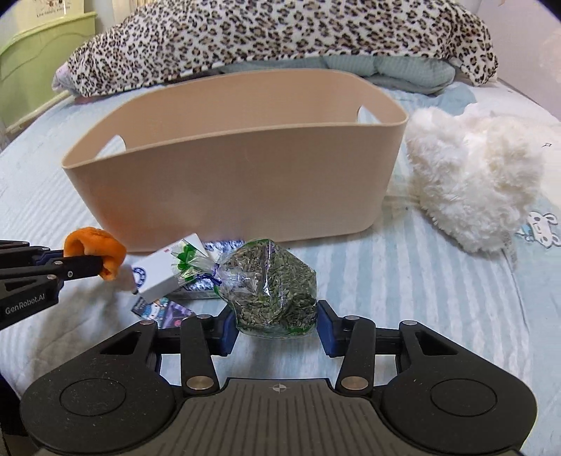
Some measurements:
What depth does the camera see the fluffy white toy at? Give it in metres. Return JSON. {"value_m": 0.184}
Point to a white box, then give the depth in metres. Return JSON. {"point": [164, 273], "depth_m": 0.175}
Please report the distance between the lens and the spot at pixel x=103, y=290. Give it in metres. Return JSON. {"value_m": 0.205}
